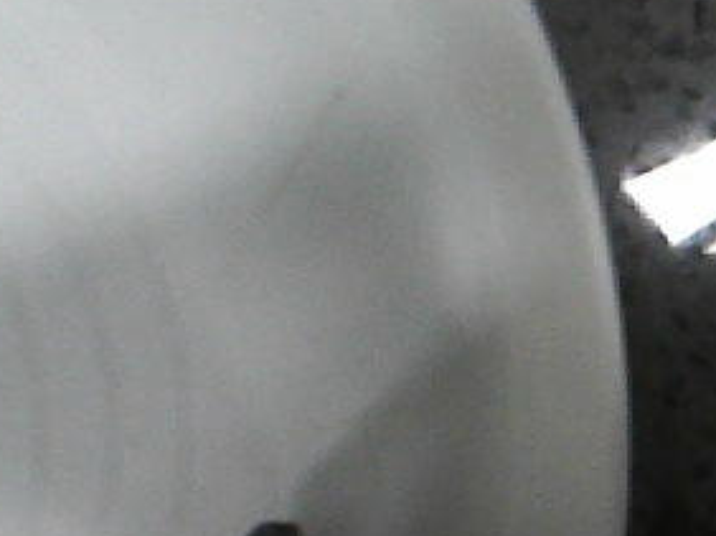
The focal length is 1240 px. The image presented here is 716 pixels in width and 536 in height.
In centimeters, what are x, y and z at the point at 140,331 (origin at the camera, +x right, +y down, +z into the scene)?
(-2.0, 0.6, 11.9)

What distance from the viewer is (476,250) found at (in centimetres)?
11.3

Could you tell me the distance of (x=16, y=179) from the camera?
0.118 m

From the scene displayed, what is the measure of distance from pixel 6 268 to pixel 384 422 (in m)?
0.037

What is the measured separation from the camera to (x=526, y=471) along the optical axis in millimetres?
116

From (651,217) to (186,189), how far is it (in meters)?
0.042

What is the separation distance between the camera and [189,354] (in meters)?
0.119

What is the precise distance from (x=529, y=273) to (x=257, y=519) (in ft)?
0.117

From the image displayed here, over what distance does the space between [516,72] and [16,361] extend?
0.054m

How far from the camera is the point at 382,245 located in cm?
11.5

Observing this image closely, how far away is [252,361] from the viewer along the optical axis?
0.118 metres

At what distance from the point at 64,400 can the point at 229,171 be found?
1.07 inches

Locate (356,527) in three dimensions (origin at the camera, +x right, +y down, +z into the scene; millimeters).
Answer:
(0, 25, 120)

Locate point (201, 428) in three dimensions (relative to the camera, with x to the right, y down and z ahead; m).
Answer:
(-0.015, 0.015, 0.120)

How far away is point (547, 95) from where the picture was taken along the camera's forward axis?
110 millimetres

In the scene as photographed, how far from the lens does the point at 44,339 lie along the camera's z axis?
12.0cm

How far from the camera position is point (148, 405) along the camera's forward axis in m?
0.120

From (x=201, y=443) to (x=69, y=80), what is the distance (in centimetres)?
3.5
